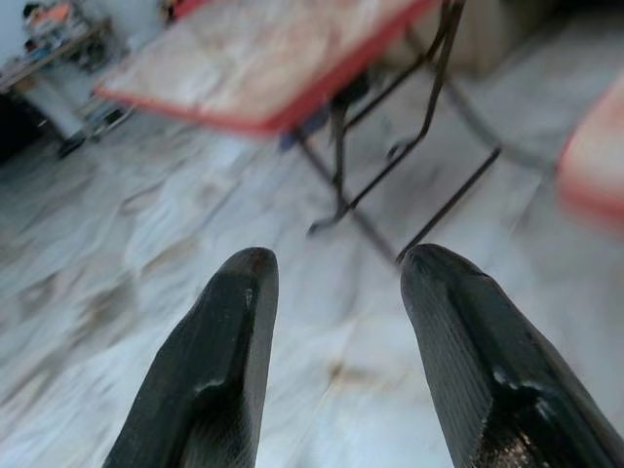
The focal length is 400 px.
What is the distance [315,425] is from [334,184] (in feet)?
1.856

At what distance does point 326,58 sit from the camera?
0.338 meters

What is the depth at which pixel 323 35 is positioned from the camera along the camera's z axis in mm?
382

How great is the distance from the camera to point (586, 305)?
0.849 meters

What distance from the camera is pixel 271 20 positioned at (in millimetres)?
514

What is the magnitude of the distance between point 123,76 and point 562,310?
1.002 metres

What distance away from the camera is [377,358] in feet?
3.133

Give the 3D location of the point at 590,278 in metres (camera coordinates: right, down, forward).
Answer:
(0.616, 0.098, 0.878)

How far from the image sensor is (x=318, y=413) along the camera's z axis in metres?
0.925

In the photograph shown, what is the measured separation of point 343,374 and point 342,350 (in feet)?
0.220

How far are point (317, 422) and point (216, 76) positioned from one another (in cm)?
77.6

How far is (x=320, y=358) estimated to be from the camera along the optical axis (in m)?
1.029

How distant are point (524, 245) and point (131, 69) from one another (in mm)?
959

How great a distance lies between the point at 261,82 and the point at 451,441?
1.154ft

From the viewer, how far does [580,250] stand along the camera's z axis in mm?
927

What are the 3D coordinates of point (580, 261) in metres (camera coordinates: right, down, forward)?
(0.615, 0.063, 0.909)

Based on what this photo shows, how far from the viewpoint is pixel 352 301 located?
110.8 centimetres

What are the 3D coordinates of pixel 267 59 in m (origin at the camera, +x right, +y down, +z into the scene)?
(-0.048, -0.180, 0.409)
